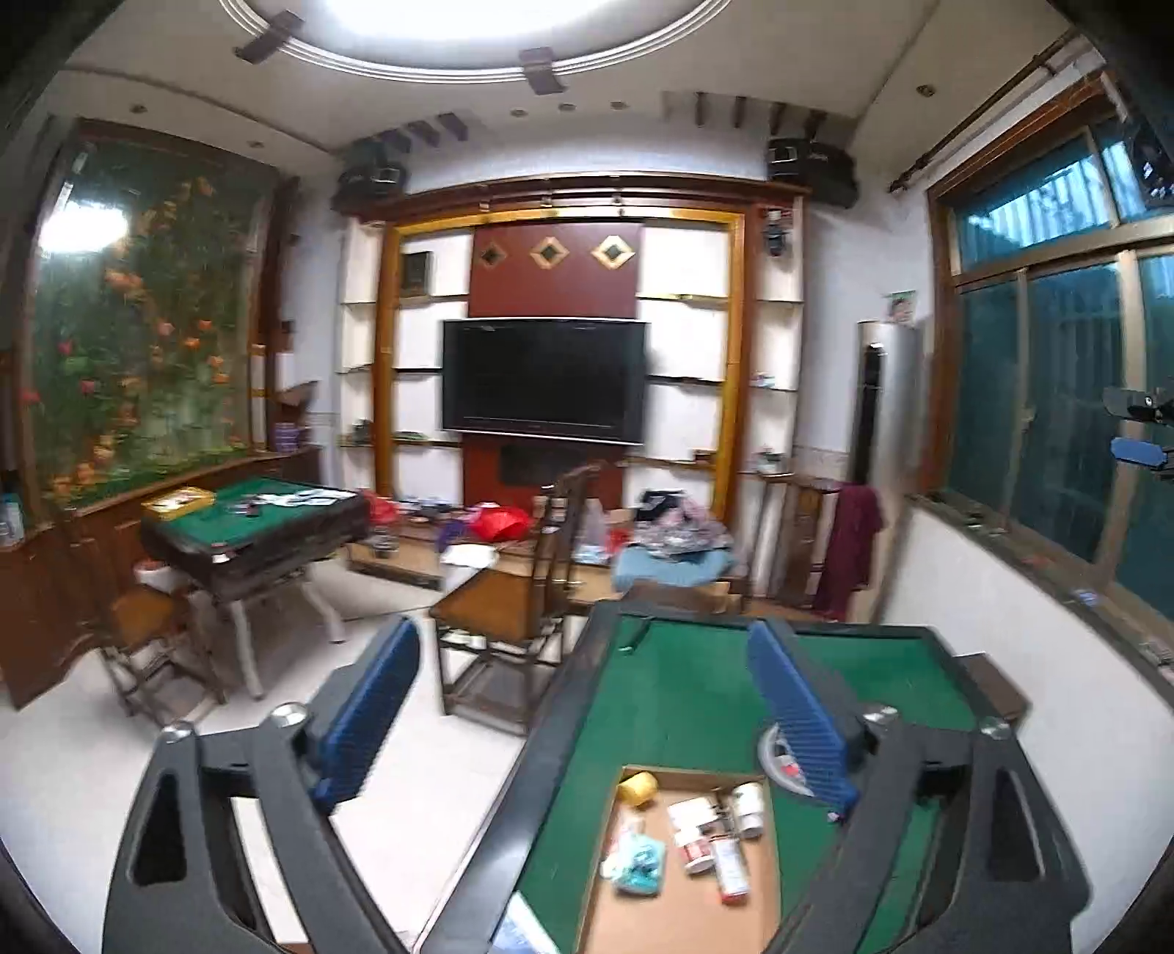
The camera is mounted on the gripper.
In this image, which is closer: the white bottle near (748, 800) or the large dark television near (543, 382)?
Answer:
The white bottle, by the look of it.
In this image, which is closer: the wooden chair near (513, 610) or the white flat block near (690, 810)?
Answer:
The white flat block, by the look of it.
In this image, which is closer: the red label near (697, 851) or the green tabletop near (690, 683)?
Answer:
The red label, by the look of it.
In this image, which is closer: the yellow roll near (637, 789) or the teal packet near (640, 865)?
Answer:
The teal packet, by the look of it.
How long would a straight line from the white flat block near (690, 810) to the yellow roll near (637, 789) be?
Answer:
Just about 78 mm.
